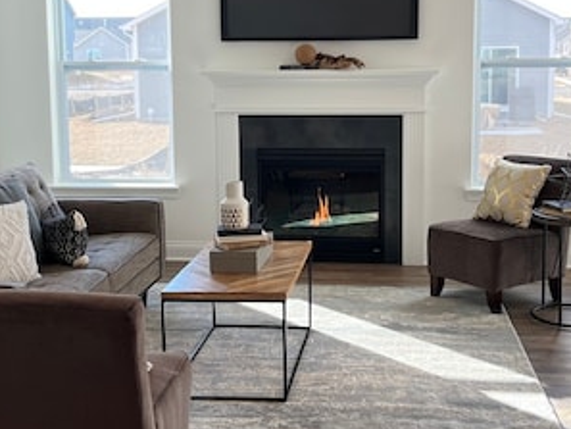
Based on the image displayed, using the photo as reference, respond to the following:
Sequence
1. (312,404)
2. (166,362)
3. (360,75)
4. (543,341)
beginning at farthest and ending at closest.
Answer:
(360,75), (543,341), (312,404), (166,362)

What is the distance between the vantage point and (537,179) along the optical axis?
505cm

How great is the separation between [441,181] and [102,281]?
275 cm

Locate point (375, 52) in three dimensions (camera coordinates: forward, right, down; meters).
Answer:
(5.96, 0.62, -1.12)

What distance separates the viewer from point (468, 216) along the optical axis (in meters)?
6.04

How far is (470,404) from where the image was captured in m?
3.70

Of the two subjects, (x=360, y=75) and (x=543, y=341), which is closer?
(x=543, y=341)

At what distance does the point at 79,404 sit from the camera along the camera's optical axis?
2.50 metres

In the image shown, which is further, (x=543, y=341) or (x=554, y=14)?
(x=554, y=14)

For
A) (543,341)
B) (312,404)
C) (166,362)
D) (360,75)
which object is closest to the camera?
(166,362)

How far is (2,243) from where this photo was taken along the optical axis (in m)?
3.99

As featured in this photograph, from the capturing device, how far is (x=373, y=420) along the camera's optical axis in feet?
11.7

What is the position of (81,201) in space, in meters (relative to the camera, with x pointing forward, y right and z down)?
(5.20, -1.21, -0.08)

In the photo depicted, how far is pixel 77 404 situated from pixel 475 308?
302 centimetres

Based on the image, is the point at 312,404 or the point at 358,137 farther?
the point at 358,137

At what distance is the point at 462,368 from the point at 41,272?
81.5 inches

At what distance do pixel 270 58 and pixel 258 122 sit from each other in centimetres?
45

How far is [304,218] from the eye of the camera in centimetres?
628

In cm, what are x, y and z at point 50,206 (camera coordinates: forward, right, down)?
(478, -128, -5)

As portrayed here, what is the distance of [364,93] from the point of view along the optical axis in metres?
5.92

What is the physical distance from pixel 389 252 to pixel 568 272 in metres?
1.20

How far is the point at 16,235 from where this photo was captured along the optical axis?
160 inches

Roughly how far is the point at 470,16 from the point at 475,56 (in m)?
0.28
